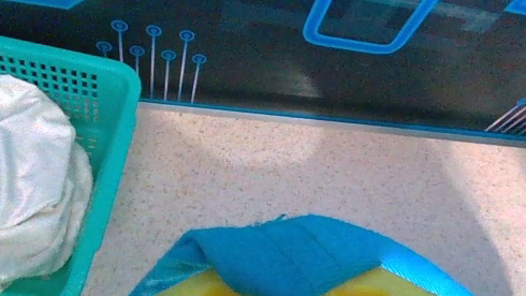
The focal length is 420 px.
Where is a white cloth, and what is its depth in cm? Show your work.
Location: (19, 178)
Edge pixels: (19, 80), (19, 277)
Size in the image = 277 - 80 = 197 px
Physical size ≈ 20.6 cm
Distance from the camera = focal length * physical size / size in the image = 420 * 20.6 / 197 = 43.9 cm
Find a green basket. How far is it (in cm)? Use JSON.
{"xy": [96, 89], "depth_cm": 47.1}
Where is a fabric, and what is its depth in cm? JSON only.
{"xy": [285, 263], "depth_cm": 7.8}
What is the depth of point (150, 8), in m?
0.441
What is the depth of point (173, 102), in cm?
58.6
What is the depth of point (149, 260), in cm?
46.3
